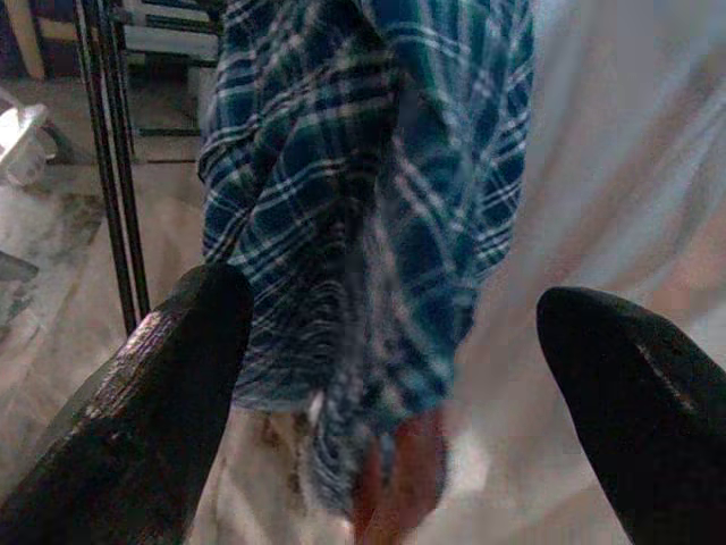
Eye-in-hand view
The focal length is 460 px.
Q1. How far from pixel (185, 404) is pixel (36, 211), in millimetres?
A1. approximately 1086 mm

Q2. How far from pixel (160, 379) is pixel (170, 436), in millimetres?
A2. approximately 8 mm

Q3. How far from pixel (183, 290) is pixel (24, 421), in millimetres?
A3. approximately 787 mm

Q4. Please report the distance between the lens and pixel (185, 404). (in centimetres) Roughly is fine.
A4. approximately 7 cm

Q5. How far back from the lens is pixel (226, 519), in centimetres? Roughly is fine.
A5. approximately 64 cm

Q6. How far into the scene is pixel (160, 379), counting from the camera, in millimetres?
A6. approximately 61 mm

